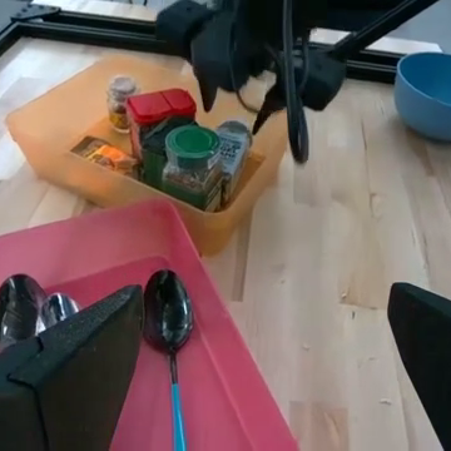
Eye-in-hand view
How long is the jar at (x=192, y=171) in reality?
Probably 0.067 m.
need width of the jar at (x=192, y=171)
My estimate is 0.048 m.
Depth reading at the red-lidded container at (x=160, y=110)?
I'd say 0.401 m.
